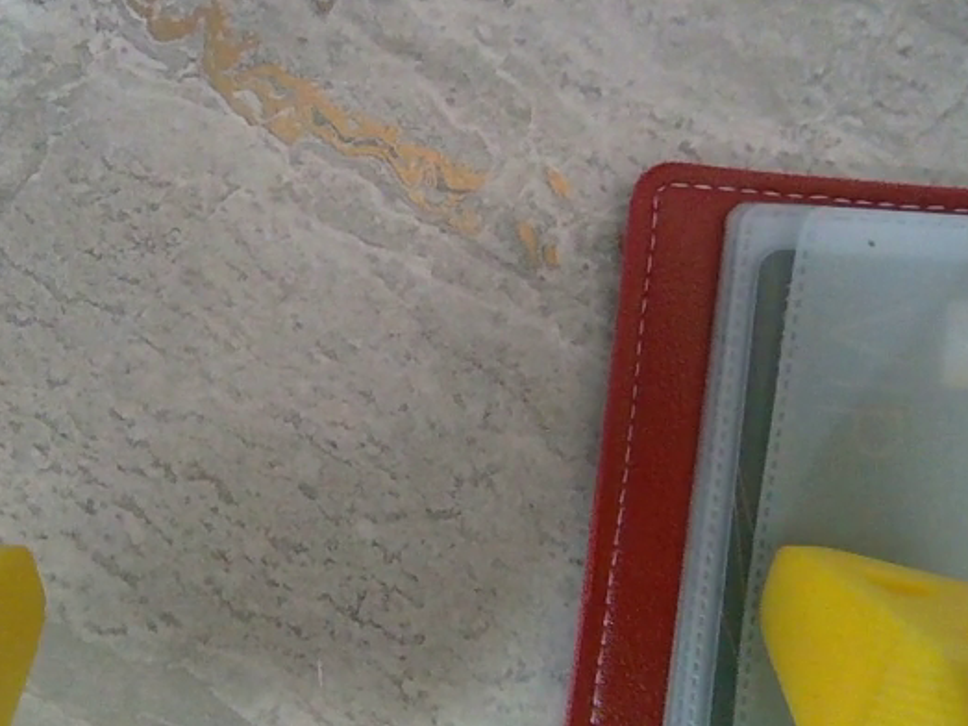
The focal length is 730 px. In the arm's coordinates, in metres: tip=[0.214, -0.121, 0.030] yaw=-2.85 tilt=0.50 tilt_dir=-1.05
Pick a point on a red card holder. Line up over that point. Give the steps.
Red card holder: pixel (683, 202)
Where the gripper would land: (415, 549)
Error right in the image: about 0.038 m
Error up in the image: about 0.051 m
Image right, in the arm's axes = (cos(yaw), sin(yaw)) = (cos(-2.85), sin(-2.85)) = (-0.958, -0.287)
Image up, in the arm's axes = (-sin(yaw), cos(yaw)) = (0.287, -0.958)
Move = error right * image right + error up * image up = 0.038 * (-0.958, -0.287) + 0.051 * (0.287, -0.958) = (-0.022, -0.060) m
Goal = tip + move = (0.214, -0.121) + (-0.022, -0.060) = (0.192, -0.181) m
Distance to move = sqrt((-0.022)^2 + (-0.060)^2) = 0.064 m
Lined up before moving (within 0.02 m)? 0.064 >= 0.02, so no
